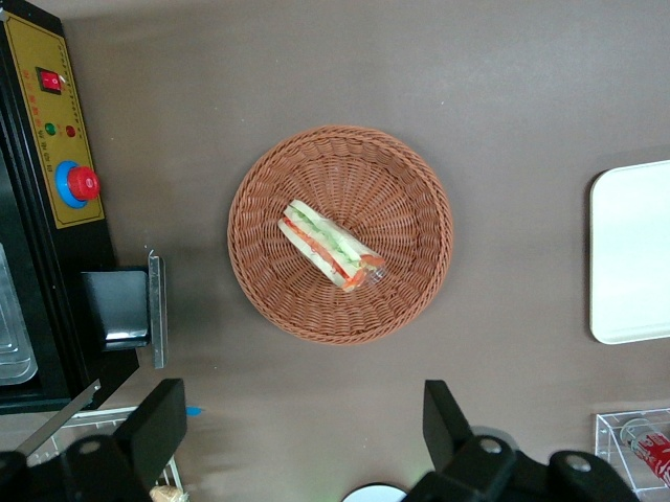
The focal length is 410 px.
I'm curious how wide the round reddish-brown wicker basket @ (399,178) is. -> 29.3 cm
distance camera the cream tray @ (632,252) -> 57.9 cm
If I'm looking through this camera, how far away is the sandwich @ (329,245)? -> 49.3 cm
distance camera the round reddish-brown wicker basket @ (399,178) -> 54.4 cm
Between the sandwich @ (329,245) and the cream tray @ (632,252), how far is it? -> 44.3 cm
